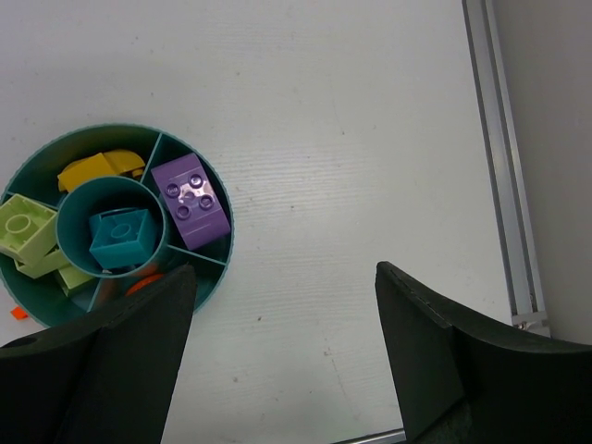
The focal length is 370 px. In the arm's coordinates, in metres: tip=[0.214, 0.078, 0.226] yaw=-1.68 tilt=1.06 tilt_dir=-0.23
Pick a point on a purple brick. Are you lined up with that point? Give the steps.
Purple brick: pixel (181, 180)
Spot straight below the gripper: (247, 281)
Gap right in the picture ≈ -0.052 m
Gap up in the picture ≈ 0.064 m
Picture right, in the arm's axes = (cos(yaw), sin(yaw)) = (cos(-1.68), sin(-1.68)) = (-0.109, -0.994)
Picture up, in the arm's axes = (-sin(yaw), cos(yaw)) = (0.994, -0.109)
Move = gap right × picture right + gap up × picture up = -0.052 × (-0.109, -0.994) + 0.064 × (0.994, -0.109) = (0.069, 0.045) m
Goal = tip + move = (0.214, 0.078) + (0.069, 0.045) = (0.283, 0.123) m
Distance to move = √(0.069² + 0.045²) = 0.082 m
Lined up (within 0.02 m)? 0.082 ≥ 0.02, so no
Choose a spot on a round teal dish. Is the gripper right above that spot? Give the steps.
Round teal dish: pixel (42, 298)
Spot straight below the gripper: (247, 281)
Gap right in the picture ≈ -0.146 m
Gap up in the picture ≈ -0.012 m
Picture right, in the arm's axes = (cos(yaw), sin(yaw)) = (cos(-1.68), sin(-1.68)) = (-0.109, -0.994)
Picture up, in the arm's axes = (-sin(yaw), cos(yaw)) = (0.994, -0.109)
Move = gap right × picture right + gap up × picture up = -0.146 × (-0.109, -0.994) + (-0.012) × (0.994, -0.109) = (0.004, 0.146) m
Goal = tip + move = (0.214, 0.078) + (0.004, 0.146) = (0.218, 0.224) m
Distance to move = √(0.004² + 0.146²) = 0.146 m
Lined up (within 0.02 m)? 0.146 ≥ 0.02, so no
